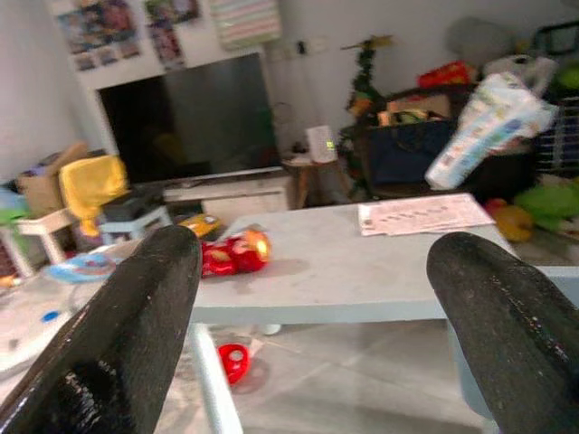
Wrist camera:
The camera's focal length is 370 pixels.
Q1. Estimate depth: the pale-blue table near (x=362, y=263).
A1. Roughly 83.6 centimeters.

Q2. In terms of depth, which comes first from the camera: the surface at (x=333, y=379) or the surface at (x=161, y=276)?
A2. Pretty sure it's the surface at (x=161, y=276).

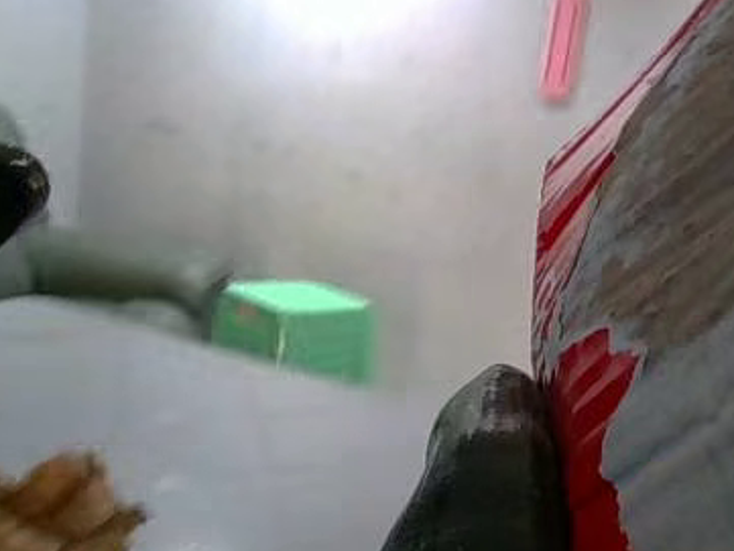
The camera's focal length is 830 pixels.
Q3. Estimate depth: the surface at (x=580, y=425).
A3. Roughly 7.1 centimeters.

